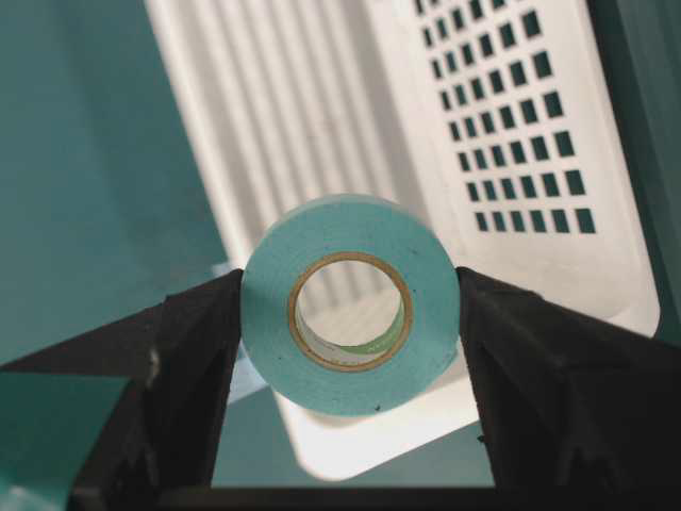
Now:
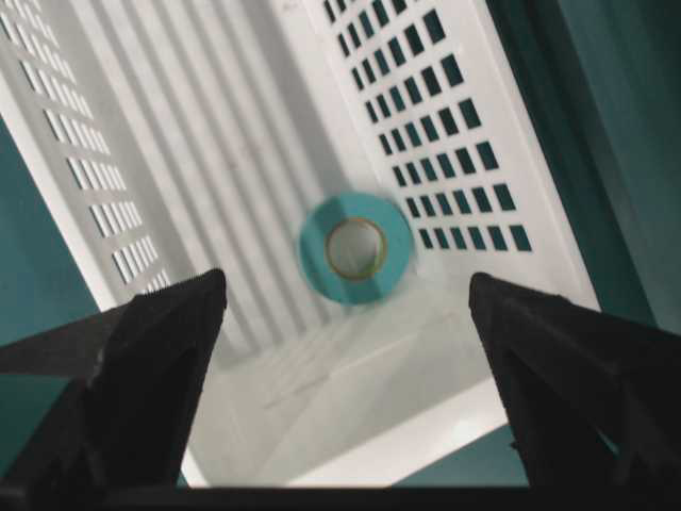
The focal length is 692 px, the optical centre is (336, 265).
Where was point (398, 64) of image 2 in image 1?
[485, 56]
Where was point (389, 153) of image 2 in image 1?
[458, 140]
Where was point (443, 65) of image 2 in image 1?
[534, 60]
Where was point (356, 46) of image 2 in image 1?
[441, 38]
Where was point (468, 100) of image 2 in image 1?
[554, 92]
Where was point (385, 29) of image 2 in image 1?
[478, 23]
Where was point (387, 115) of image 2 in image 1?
[463, 104]
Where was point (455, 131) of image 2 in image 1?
[534, 120]
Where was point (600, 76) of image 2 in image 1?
[651, 90]
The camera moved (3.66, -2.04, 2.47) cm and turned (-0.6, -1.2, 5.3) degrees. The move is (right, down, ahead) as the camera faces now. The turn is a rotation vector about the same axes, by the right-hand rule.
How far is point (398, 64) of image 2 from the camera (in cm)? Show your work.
Same point in image 1: (485, 56)
Lens distortion: small
With the camera's turn undone = (485, 56) rotated by (0.6, 1.2, -5.3) degrees = (480, 33)
Disparity in x = 480 - 398 = 82 px
Pixels from centre = 480 - 336 = 144 px
Depth = (focal length * move right - pixels from centre * move ahead) / disparity = (692 * 3.66 - 144 * 2.47) / 82 = (2532.72 - 355.68) / 82 = 2177.04 / 82 = 26.5 cm
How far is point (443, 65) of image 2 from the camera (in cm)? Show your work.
Same point in image 1: (534, 60)
Lens distortion: small
With the camera's turn undone = (534, 60) rotated by (0.6, 1.2, -5.3) degrees = (530, 33)
Disparity in x = 530 - 443 = 87 px
Pixels from centre = 530 - 336 = 194 px
Depth = (focal length * move right - pixels from centre * move ahead) / disparity = (692 * 3.66 - 194 * 2.47) / 87 = (2532.72 - 479.18) / 87 = 2053.54 / 87 = 23.6 cm
